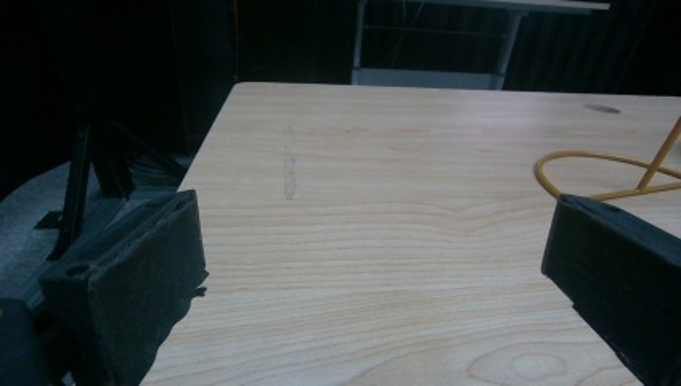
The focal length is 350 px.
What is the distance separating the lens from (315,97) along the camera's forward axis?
1.605 feet

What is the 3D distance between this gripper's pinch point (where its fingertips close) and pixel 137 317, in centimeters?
7.0

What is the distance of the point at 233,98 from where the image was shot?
46.0 centimetres

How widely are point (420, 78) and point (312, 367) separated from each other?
6.022ft

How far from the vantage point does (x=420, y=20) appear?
1770mm

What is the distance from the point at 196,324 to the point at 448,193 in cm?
19.9

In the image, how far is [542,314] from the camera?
174 mm

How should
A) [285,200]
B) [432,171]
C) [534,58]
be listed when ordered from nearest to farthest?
[285,200] → [432,171] → [534,58]

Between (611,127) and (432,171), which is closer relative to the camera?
(432,171)

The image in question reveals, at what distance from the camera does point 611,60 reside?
2.053m

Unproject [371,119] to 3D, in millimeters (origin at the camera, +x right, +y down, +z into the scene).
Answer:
(37, -88, 420)

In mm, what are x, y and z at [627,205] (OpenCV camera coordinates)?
(228, 9, 275)

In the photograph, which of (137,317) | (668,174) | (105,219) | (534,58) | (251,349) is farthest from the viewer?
(534,58)

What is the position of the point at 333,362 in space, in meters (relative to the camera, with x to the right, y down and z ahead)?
(-0.003, 0.071, 0.146)

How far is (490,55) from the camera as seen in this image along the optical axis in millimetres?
1891

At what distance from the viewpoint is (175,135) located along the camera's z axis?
1417mm

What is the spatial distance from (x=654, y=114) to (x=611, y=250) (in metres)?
0.619

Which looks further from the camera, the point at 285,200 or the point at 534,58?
the point at 534,58

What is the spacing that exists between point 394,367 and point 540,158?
0.276 m

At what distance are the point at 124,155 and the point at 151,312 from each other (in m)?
1.446

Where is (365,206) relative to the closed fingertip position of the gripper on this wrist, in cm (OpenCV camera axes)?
(0.8, 0.2, 13.8)

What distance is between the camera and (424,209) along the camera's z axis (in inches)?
9.91

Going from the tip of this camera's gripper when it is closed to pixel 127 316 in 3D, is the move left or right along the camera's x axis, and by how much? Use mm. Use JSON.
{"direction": "left", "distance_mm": 47}

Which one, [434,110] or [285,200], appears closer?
[285,200]

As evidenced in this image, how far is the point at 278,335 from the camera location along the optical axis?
0.155 meters

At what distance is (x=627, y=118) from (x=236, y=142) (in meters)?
0.539

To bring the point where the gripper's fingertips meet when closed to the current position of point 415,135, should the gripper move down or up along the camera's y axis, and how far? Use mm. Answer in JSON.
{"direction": "up", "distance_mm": 70}
